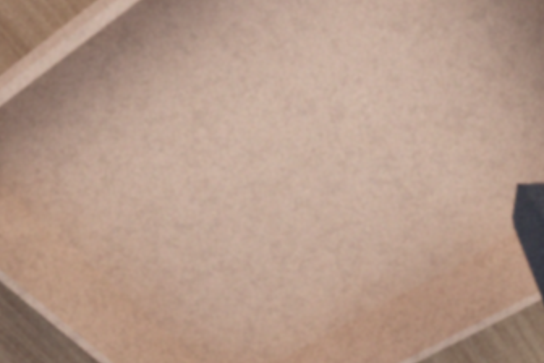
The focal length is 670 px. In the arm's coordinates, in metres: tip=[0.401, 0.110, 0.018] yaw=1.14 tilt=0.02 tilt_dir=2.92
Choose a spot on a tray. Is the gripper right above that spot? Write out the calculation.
Tray: at (314, 120)
Where the gripper would land: (252, 127)
Offset right in the image ≈ 0.014 m
Offset up in the image ≈ 0.001 m
Image right, in the arm's axes = (cos(yaw), sin(yaw)) = (cos(1.14), sin(1.14)) = (0.418, 0.909)
Image up, in the arm's axes = (-sin(yaw), cos(yaw)) = (-0.909, 0.418)
Move = offset right * image right + offset up * image up = 0.014 * (0.418, 0.909) + 0.001 * (-0.909, 0.418) = (0.005, 0.013) m
New position = tip + move = (0.401, 0.110) + (0.005, 0.013) = (0.406, 0.123) m
Distance to move = sqrt(0.005^2 + 0.013^2) = 0.014 m
Lined up (within 0.02 m)? 0.014 < 0.02, so yes
